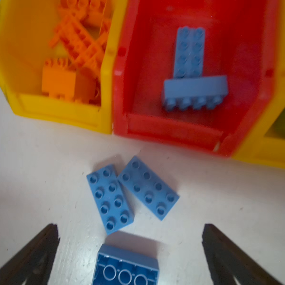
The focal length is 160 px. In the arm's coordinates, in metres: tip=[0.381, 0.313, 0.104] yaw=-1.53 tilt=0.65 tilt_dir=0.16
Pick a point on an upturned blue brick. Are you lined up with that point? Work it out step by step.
Upturned blue brick: at (126, 266)
Where the gripper would land if lowered vertically: (138, 203)
Error right in the image ≈ -0.012 m
Error up in the image ≈ -0.059 m
Image right, in the arm's axes = (cos(yaw), sin(yaw)) = (cos(-1.53), sin(-1.53)) = (0.041, -0.999)
Image up, in the arm's axes = (-sin(yaw), cos(yaw)) = (0.999, 0.041)
Move = error right * image right + error up * image up = -0.012 * (0.041, -0.999) + (-0.059) * (0.999, 0.041) = (-0.059, 0.010) m
Target = tip + move = (0.381, 0.313) + (-0.059, 0.010) = (0.322, 0.323) m
Length of the move = sqrt((-0.059)^2 + 0.010^2) = 0.060 m
Lined up (within 0.02 m)? 0.060 >= 0.02, so no
